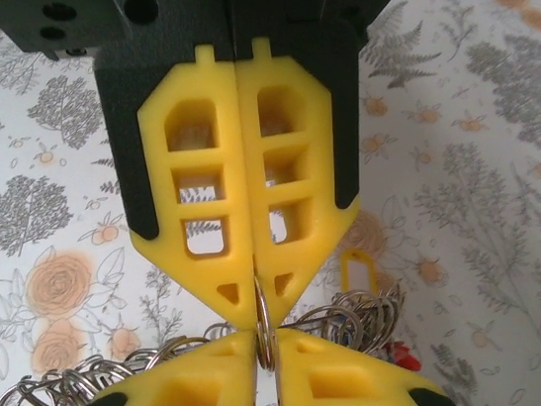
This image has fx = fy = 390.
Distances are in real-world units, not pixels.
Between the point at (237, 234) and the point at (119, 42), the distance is 4.5 cm.
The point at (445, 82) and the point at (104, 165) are 29.0 cm apart.
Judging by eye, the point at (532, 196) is 29.1 cm from the camera.
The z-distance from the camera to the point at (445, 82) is 33.7 cm.
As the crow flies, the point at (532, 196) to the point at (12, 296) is 36.6 cm.
